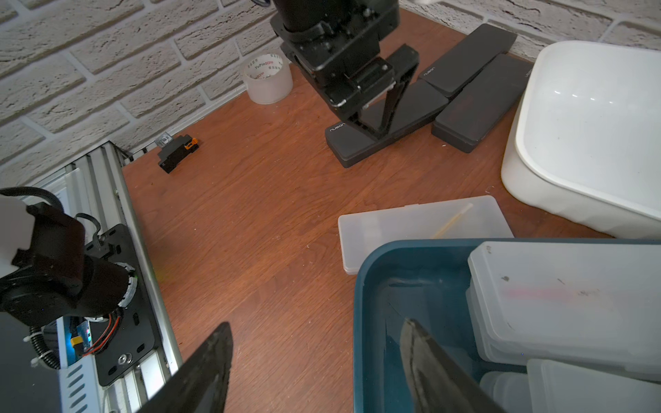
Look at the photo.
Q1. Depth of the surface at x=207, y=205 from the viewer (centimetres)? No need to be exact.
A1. Approx. 37 centimetres

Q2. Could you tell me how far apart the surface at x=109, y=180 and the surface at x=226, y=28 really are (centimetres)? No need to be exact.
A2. Approx. 36 centimetres

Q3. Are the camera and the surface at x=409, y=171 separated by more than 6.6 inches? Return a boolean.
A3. True

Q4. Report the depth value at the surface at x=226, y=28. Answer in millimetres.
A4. Approx. 484 millimetres

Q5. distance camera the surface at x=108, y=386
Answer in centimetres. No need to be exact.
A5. Approx. 27 centimetres

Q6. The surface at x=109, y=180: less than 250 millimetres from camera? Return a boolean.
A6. False

